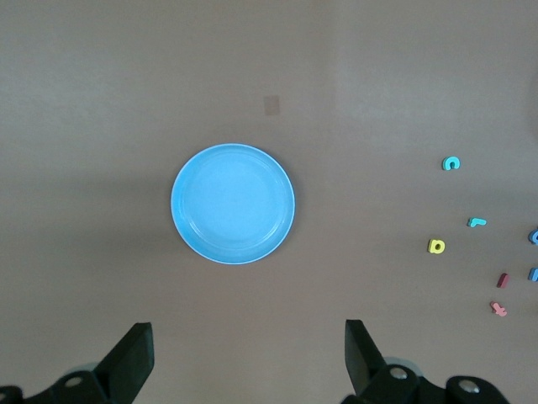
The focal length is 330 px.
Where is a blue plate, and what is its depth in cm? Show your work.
Position in the image: (232, 194)
Opposite edges: (171, 204), (294, 204)
Size in pixels = 294 - 171 = 123 px
Physical size: about 19.8 cm
Depth = focal length * physical size / size in pixels = 330 * 19.8 / 123 = 53.1 cm
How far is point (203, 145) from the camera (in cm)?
52.5
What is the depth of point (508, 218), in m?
0.565
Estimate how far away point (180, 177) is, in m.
0.513
